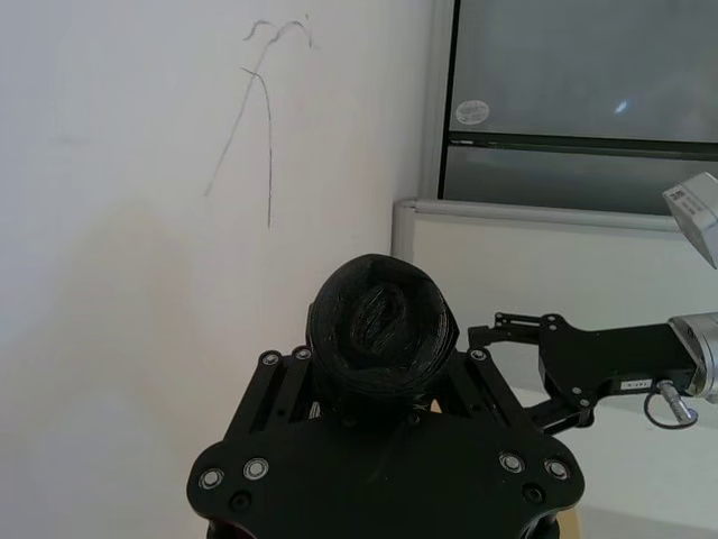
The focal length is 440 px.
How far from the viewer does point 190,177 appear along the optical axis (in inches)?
9.80

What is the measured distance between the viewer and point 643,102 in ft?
3.76

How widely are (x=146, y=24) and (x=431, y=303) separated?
0.597 ft

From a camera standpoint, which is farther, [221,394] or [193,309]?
[221,394]

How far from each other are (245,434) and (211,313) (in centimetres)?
18.1

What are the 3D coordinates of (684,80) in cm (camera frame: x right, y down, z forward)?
(83.1, -48.5, 111.1)

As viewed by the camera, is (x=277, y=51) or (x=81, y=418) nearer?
(x=81, y=418)

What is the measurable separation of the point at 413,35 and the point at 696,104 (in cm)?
79.8

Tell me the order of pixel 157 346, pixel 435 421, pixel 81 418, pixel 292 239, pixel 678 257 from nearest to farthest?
pixel 435 421, pixel 81 418, pixel 157 346, pixel 292 239, pixel 678 257

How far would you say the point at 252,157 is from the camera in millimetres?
314

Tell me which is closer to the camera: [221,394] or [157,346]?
[157,346]

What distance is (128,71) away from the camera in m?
0.19

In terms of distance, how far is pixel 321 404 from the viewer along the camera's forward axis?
0.14 metres

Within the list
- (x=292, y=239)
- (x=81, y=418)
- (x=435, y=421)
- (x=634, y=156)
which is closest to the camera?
(x=435, y=421)

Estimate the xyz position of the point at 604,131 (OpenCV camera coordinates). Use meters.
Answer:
(0.668, -0.378, 1.188)

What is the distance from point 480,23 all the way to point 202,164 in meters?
1.18

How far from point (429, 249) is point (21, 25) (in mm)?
896

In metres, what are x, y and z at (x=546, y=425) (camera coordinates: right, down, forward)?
(0.125, 0.102, 0.291)

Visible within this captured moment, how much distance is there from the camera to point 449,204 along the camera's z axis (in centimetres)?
97.1

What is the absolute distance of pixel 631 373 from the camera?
0.984 feet

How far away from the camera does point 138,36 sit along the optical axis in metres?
0.20

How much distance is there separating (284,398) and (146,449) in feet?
0.52

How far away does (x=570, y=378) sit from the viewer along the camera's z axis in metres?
0.30
